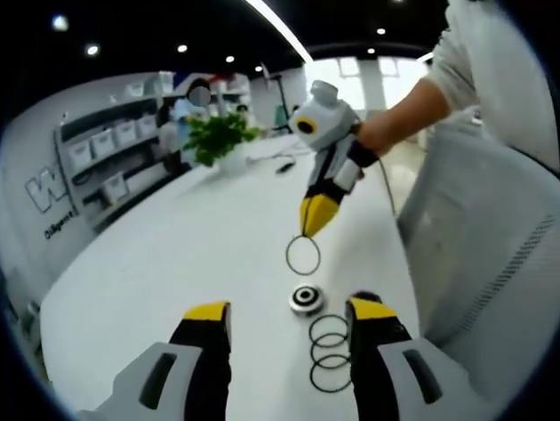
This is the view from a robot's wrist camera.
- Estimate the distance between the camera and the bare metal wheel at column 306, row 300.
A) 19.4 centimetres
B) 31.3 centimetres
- A) 19.4 centimetres
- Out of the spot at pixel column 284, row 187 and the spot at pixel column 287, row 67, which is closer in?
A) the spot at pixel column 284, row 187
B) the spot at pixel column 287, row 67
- A) the spot at pixel column 284, row 187
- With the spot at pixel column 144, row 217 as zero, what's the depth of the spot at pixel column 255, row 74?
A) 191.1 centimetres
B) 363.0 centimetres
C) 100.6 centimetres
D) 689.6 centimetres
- B) 363.0 centimetres
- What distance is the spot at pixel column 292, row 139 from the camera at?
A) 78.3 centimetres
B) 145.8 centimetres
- B) 145.8 centimetres
